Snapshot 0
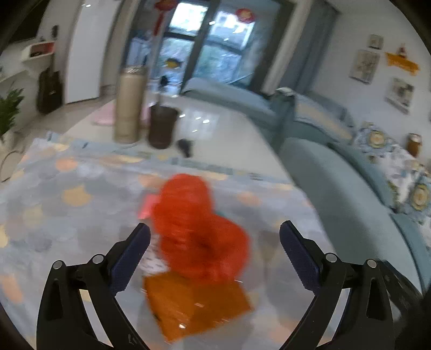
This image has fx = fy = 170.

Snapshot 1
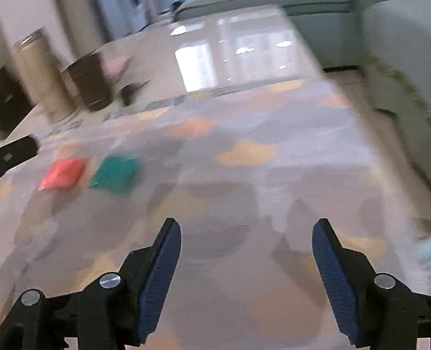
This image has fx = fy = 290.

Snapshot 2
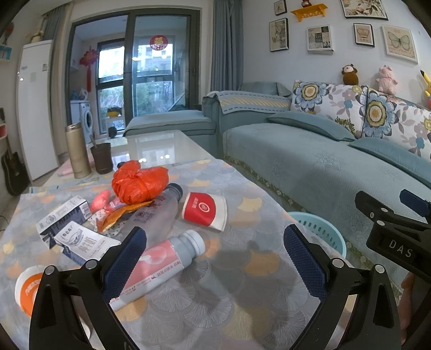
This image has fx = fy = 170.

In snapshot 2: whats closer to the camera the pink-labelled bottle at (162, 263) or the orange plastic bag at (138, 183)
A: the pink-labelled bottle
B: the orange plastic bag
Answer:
A
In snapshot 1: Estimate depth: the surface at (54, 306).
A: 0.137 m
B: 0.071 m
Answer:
B
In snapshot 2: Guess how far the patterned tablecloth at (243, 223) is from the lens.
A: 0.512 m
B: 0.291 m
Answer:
B
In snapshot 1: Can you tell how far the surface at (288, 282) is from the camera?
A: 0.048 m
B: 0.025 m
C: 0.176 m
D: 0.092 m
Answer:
C
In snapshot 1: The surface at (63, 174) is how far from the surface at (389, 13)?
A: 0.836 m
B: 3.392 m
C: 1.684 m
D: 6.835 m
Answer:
A
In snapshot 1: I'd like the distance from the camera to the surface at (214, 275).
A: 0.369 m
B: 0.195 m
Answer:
B
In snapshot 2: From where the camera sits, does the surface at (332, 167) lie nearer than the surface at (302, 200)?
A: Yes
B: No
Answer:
A
